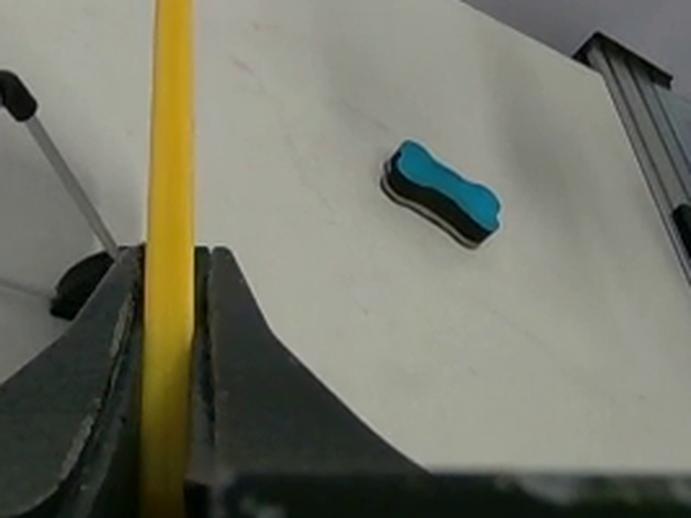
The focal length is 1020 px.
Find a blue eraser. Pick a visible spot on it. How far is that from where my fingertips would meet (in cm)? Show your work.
Where the fingertips would meet: at (185, 271), depth ≈ 14.9 cm
Blue eraser: at (417, 180), depth ≈ 59.1 cm
Ahead = object depth - fingertip depth = 59.1 - 14.9 = 44.2 cm
Right of the fingertips ≈ 12.0 cm
Down from the fingertips ≈ -0.2 cm
Straight-line distance = √(ahead² + right² + down²) = √(44.2² + 12.0² + (-0.2)²) = 45.8 cm
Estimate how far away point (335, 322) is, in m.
0.50
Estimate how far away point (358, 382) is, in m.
0.48
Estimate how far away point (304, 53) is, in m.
0.67
